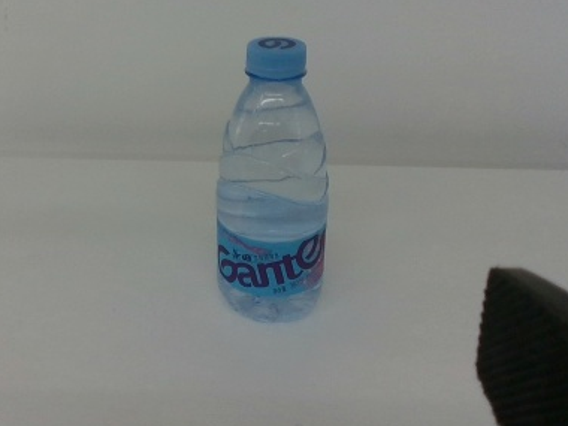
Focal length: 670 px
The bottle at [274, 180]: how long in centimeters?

About 16.0 centimetres.

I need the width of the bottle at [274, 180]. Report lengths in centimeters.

About 5.9 centimetres.

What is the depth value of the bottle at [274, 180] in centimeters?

About 34.8 centimetres.

